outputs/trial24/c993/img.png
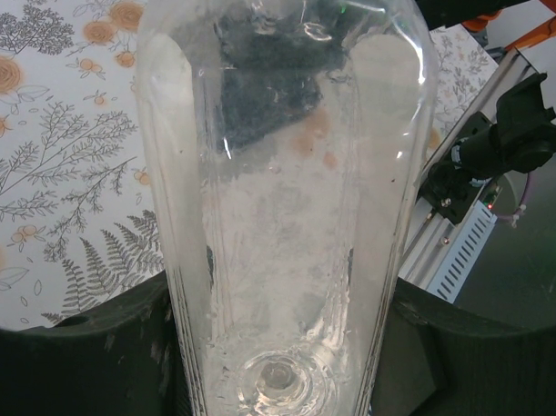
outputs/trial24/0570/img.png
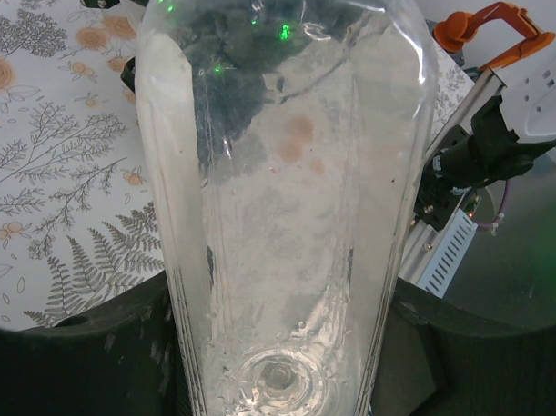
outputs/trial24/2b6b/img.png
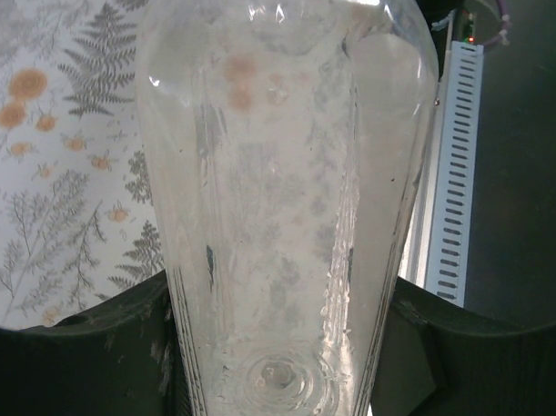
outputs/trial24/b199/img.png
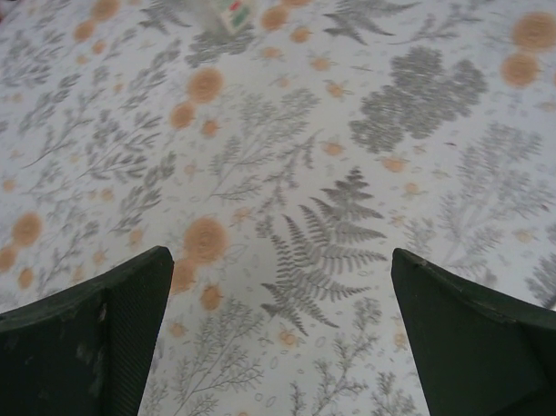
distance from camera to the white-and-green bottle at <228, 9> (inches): 15.4
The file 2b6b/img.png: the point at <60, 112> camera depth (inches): 15.2
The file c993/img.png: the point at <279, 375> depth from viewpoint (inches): 3.2
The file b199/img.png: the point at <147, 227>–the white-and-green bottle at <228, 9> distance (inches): 10.0
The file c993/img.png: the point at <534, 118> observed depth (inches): 14.9
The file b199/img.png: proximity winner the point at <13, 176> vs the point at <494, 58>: point at <494, 58>
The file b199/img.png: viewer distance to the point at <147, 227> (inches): 14.6
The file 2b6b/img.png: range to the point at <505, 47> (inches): 17.6
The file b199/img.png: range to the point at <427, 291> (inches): 4.4
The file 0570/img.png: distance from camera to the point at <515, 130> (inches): 15.1
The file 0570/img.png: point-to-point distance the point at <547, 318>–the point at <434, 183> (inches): 10.2
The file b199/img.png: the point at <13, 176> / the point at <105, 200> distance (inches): 5.5
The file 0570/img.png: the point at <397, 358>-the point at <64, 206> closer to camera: point at <397, 358>
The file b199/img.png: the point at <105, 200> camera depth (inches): 15.3
